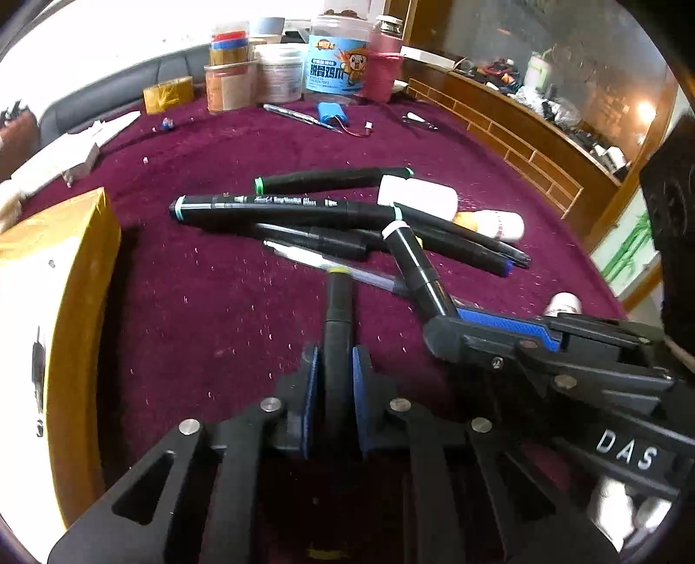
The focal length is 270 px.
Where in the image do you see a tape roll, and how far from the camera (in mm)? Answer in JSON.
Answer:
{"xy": [167, 93], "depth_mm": 329}

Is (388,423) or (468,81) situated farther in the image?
(468,81)

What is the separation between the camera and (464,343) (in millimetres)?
86

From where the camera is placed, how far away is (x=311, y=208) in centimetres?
15.7

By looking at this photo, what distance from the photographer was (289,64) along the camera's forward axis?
0.305 metres

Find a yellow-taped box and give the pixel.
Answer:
(57,304)

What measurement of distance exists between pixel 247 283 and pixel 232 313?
2.2 cm

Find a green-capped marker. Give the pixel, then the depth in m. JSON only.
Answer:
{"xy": [330, 179], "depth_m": 0.209}

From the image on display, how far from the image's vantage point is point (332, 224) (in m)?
0.164

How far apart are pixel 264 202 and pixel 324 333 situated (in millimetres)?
88

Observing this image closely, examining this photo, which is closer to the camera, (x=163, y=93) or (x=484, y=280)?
(x=484, y=280)

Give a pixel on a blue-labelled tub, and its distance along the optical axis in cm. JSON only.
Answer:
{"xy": [337, 57], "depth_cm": 28.9}

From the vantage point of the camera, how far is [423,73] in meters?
0.928

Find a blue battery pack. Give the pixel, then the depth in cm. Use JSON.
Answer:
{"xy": [332, 114], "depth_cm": 29.5}

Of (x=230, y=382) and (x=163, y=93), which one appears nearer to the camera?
(x=230, y=382)

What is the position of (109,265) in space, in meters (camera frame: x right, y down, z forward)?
(-0.150, -0.013, 0.132)

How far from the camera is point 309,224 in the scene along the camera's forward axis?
0.163 metres

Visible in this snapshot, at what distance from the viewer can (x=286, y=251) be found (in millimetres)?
164

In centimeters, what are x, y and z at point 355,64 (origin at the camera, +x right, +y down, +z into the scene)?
(3.3, -34.0, 30.7)

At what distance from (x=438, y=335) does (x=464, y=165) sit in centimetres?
27.3

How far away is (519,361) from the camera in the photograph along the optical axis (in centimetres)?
6.9

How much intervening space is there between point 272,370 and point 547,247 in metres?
0.272

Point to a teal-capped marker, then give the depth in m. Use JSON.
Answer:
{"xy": [261, 208], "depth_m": 0.154}
